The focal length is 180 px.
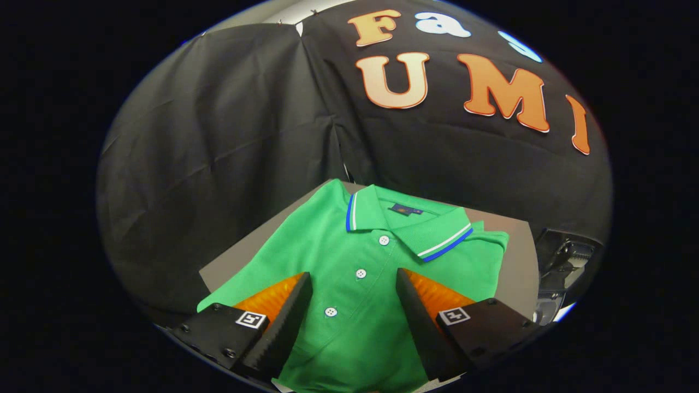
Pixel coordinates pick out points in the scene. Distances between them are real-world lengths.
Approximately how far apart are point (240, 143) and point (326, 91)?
0.603 meters

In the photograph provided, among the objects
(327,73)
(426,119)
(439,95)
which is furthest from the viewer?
(327,73)

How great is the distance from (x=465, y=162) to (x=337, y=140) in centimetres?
72.4

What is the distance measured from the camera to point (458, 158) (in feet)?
2.175

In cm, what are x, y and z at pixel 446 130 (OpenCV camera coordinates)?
(39.3, -35.4, 62.5)

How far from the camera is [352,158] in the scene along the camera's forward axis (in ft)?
3.477

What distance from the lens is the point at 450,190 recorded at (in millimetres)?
783

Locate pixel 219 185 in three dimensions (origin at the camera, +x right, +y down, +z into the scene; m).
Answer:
(-0.543, -0.083, 0.574)

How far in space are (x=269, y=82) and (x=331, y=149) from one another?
585 millimetres

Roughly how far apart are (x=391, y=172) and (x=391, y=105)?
421 millimetres

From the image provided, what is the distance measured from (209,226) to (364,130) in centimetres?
93.8

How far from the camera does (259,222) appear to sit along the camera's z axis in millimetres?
773

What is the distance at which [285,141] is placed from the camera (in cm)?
77.7

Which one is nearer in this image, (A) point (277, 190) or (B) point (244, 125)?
(B) point (244, 125)

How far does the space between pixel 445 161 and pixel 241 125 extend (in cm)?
91.6

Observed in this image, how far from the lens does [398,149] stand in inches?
33.35

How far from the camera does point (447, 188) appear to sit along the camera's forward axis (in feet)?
2.585

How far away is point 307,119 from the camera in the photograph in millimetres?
831

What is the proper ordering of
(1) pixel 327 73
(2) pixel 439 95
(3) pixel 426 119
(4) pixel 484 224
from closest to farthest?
(4) pixel 484 224 → (2) pixel 439 95 → (3) pixel 426 119 → (1) pixel 327 73

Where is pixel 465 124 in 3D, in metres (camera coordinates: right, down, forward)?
(0.450, -0.366, 0.552)

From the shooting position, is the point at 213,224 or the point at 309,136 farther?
the point at 309,136

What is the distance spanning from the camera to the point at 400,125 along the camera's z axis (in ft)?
2.474

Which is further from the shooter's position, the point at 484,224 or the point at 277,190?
the point at 277,190
